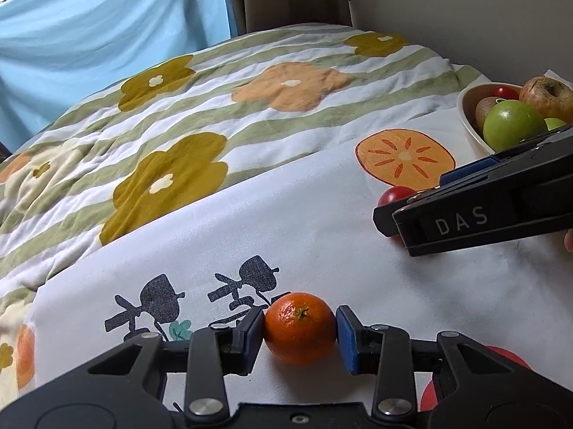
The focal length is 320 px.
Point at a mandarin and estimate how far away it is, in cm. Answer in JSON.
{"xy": [300, 327], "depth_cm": 13.3}
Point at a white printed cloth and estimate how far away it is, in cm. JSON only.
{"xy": [315, 245], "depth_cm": 20.6}
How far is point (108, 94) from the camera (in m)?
0.841
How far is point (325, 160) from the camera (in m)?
0.258
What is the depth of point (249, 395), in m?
0.152
